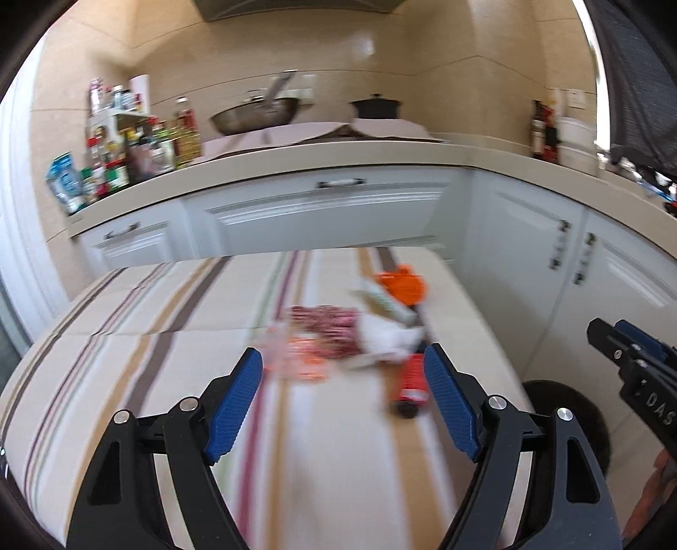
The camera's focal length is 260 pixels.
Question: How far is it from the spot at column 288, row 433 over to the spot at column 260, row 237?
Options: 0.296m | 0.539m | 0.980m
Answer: 0.539m

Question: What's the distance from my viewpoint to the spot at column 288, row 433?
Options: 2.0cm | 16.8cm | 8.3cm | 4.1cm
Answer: 16.8cm

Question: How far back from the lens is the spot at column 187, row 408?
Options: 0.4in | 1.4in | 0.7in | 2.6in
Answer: 2.6in

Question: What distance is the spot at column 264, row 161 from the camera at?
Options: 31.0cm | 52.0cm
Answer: 52.0cm

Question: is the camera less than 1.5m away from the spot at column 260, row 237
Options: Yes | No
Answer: Yes

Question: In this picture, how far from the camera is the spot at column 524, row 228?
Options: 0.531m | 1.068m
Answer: 0.531m

